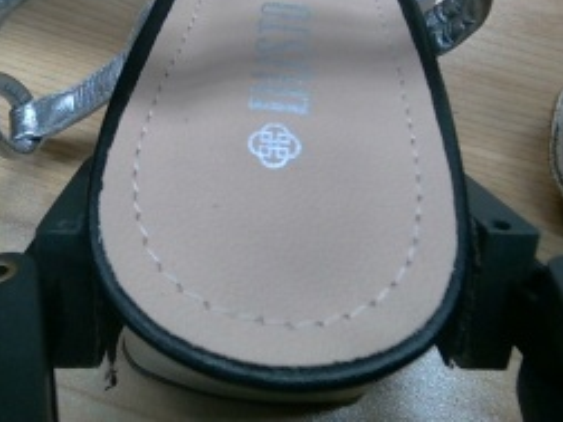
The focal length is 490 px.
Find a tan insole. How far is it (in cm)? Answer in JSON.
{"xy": [278, 226], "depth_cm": 5.7}
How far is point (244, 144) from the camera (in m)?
0.064
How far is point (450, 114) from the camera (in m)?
0.067
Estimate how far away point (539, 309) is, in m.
0.061
